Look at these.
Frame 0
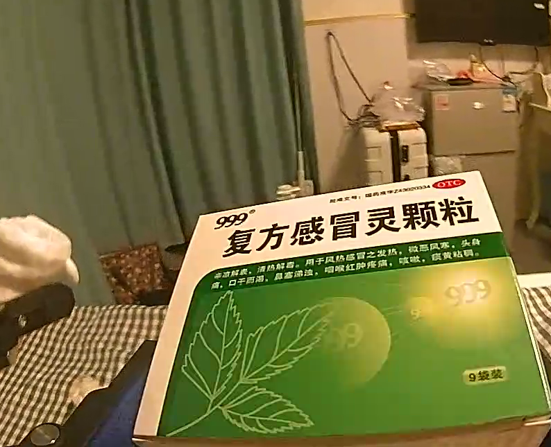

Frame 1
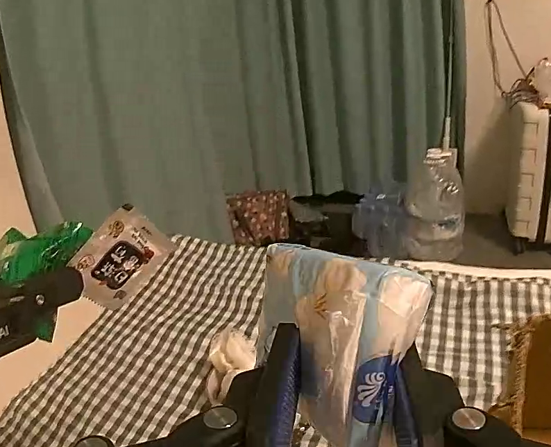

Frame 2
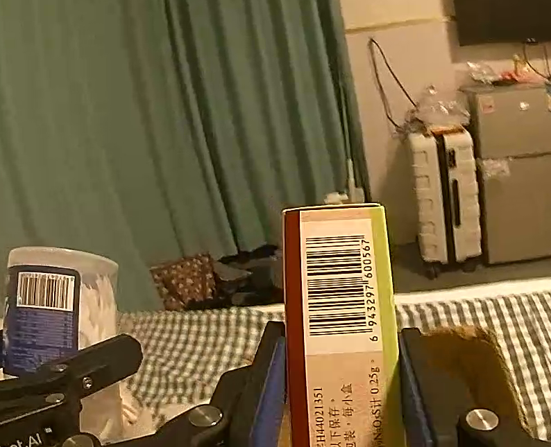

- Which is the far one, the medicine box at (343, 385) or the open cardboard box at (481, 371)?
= open cardboard box
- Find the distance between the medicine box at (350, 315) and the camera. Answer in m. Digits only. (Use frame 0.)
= 0.09
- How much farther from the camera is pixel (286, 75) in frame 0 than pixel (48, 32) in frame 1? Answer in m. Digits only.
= 1.20
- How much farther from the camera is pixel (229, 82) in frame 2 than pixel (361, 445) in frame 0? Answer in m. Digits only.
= 2.16
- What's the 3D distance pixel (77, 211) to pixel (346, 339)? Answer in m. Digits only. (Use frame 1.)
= 1.12
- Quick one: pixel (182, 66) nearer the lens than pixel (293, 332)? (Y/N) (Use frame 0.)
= N.
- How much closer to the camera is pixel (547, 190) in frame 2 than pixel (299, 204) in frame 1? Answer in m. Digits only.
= 0.74
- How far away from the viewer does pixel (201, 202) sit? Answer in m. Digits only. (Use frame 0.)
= 2.43
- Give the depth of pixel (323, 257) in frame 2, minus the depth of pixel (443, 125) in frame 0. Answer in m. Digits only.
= -1.55
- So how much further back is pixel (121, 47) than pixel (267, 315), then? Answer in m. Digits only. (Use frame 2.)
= 1.09
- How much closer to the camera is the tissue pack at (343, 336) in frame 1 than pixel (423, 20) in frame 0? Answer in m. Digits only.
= 1.70
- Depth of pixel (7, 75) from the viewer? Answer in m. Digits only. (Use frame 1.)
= 0.77
